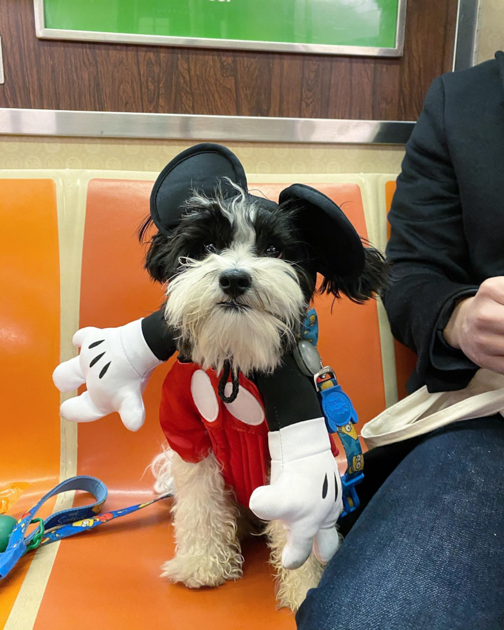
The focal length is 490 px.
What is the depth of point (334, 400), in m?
0.689
